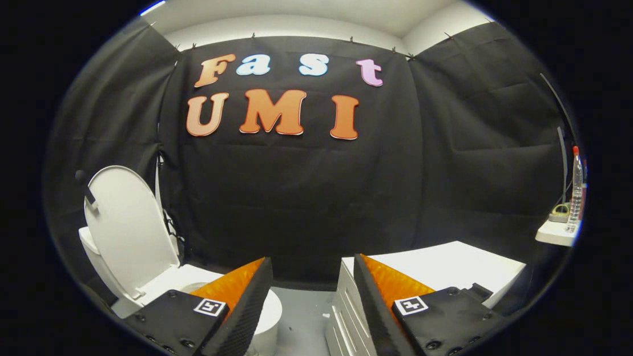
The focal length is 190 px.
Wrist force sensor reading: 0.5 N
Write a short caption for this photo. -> Gripper facing colourful letters on black cloth
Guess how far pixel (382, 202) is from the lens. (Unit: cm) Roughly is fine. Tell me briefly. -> I'd estimate 113 cm.
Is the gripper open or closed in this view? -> The gripper is open.
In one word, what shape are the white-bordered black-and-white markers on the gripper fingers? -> Square
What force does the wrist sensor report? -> 0.5 N
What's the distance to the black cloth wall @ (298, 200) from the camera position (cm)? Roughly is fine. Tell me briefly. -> About 113 cm from the camera.
